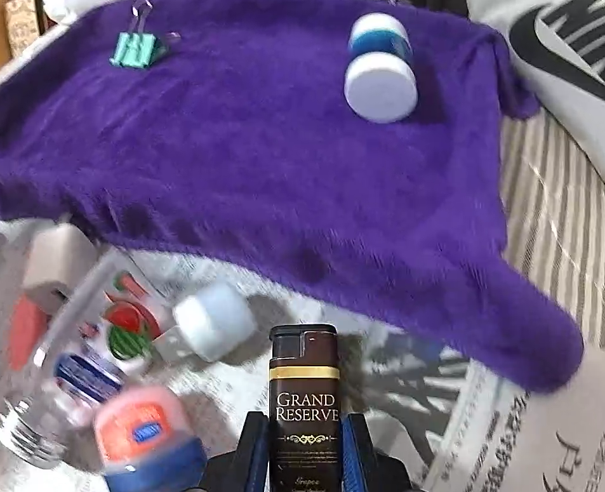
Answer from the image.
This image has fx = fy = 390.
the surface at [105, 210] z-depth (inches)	5.8
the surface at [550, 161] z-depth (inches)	7.8
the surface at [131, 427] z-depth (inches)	4.2
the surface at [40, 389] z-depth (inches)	4.0
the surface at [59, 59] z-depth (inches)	10.2
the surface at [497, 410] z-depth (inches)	4.7
